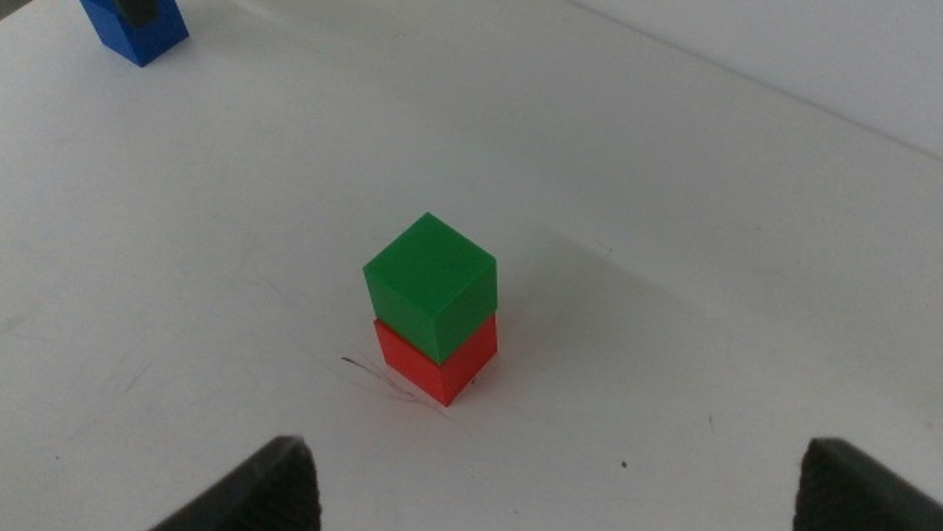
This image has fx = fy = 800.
Prompt: How far from the camera would you say the green cube near (430,277) is? Reply in plain English.
Response: From the viewpoint of this photo, the green cube near (430,277) is 0.409 m away.

Prompt: Relative to my gripper, is the green cube near (430,277) on the left or the right? Reply in plain English.
Response: Measured against the claw, the green cube near (430,277) lies left.

